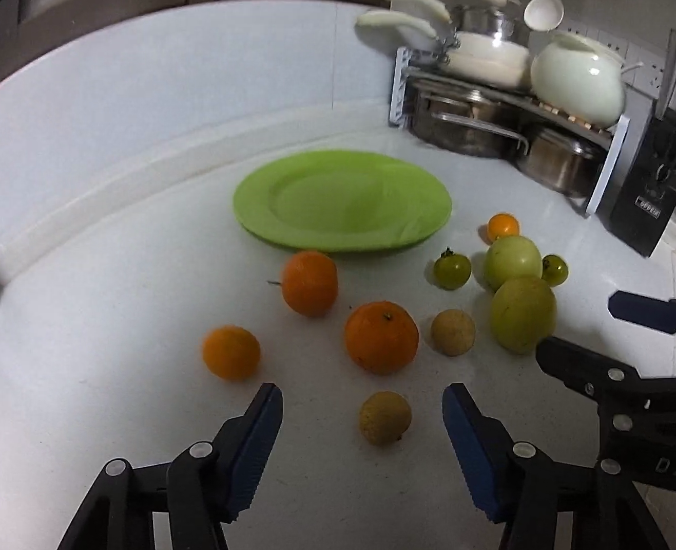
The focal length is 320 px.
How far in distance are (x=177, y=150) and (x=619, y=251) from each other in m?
0.62

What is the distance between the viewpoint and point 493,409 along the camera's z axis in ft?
0.52

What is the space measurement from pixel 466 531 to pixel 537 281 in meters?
0.16

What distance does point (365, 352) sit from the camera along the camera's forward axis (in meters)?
0.16

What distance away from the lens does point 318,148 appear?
1.542 feet

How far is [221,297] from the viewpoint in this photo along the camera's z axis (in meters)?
0.23

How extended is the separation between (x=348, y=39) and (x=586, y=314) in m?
0.53

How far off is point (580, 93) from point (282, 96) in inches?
17.20

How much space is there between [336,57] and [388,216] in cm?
34.7

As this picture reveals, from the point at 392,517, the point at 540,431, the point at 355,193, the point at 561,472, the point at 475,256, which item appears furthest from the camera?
the point at 355,193

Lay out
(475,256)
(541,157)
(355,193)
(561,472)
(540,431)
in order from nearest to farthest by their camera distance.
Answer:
(561,472) < (540,431) < (475,256) < (355,193) < (541,157)

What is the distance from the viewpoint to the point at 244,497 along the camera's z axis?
64 mm

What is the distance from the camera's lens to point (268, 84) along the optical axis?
1.340 feet

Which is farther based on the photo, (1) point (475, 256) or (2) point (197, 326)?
(1) point (475, 256)

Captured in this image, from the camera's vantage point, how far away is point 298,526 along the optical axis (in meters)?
0.11

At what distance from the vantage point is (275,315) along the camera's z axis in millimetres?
215

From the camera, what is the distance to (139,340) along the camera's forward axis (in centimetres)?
19.5

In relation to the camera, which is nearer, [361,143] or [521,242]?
[521,242]

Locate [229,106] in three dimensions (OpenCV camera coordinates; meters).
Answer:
(-0.160, -0.246, 0.392)

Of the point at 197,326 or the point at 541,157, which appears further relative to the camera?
the point at 541,157

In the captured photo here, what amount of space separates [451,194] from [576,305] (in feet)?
0.66

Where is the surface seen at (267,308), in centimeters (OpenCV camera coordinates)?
(-5.0, 2.3, 22.0)

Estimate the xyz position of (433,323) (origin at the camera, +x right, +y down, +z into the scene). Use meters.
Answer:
(0.060, 0.030, 0.188)
